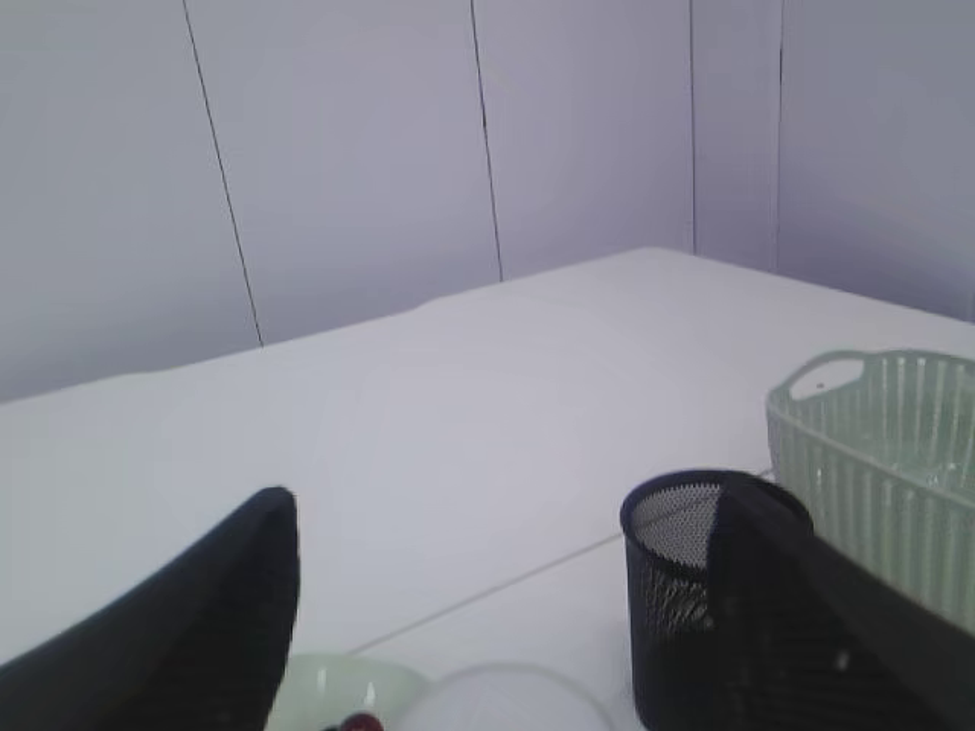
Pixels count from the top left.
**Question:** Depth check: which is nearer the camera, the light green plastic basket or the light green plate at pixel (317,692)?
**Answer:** The light green plate

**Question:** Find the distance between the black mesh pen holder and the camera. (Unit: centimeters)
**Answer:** 32.0cm

